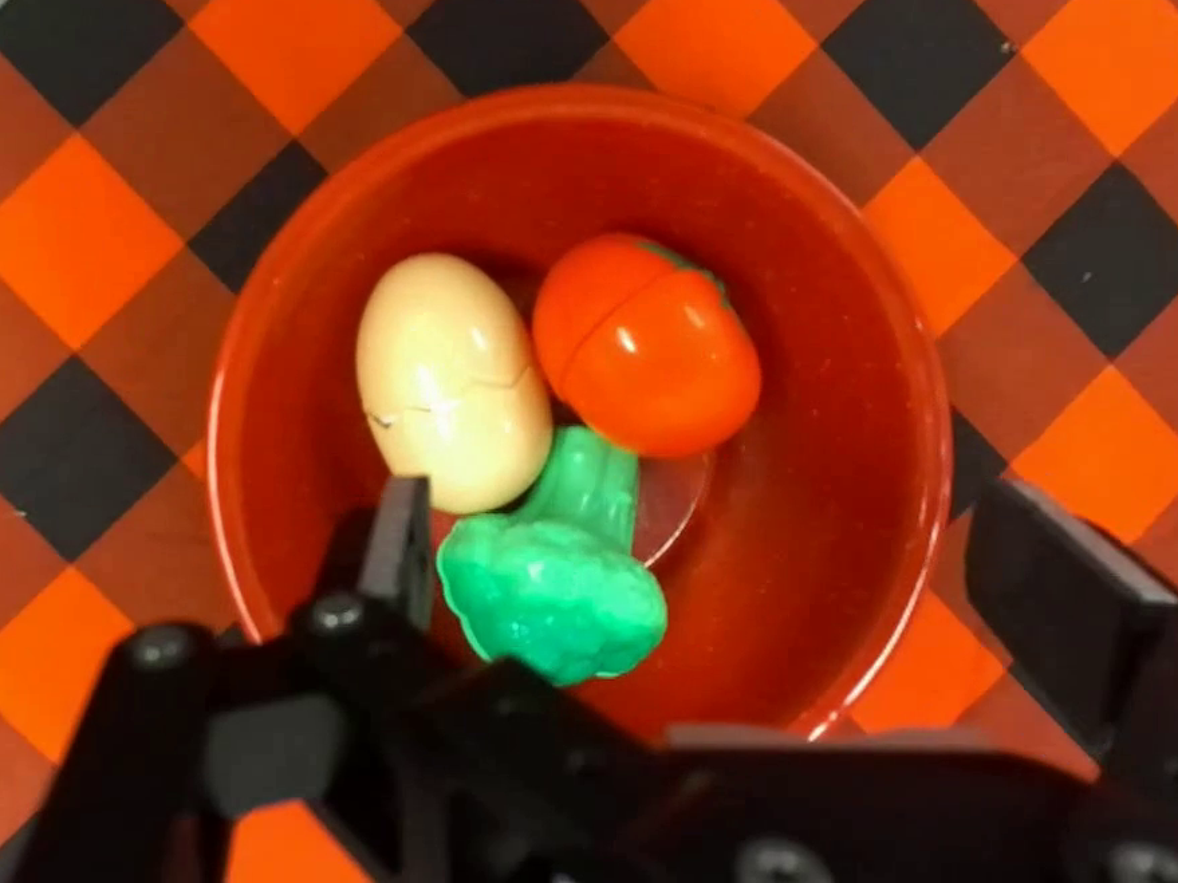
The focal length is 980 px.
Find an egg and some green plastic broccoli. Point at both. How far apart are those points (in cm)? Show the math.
Egg: pixel (454, 381), depth ≈ 22.7 cm
Green plastic broccoli: pixel (552, 594), depth ≈ 21.4 cm
Offset in the image plane ≈ 5.2 cm
Depth offset = 22.7 − 21.4 = 1.3 cm
Straight-line distance = √(offset in the image plane² + depth offset²) = √(5.2² + 1.3²) = 5.4 cm
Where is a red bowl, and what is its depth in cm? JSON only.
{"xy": [810, 453], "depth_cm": 24.6}
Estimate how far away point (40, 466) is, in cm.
27.0
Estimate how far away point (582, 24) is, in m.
0.269
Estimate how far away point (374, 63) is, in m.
0.268
